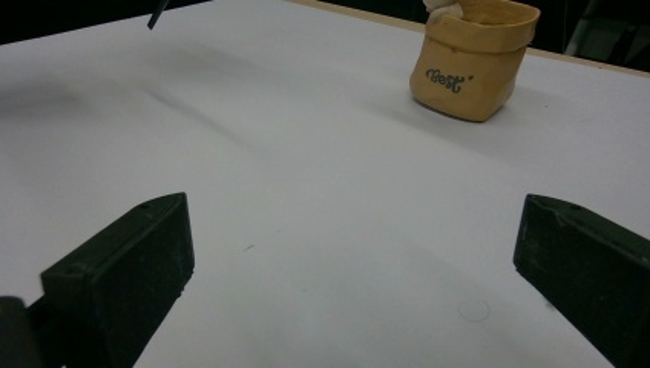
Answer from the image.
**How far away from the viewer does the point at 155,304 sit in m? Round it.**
approximately 0.07 m

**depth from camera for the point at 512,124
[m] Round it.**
approximately 0.27 m

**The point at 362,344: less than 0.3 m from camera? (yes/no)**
yes

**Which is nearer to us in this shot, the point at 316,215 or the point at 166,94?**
the point at 316,215

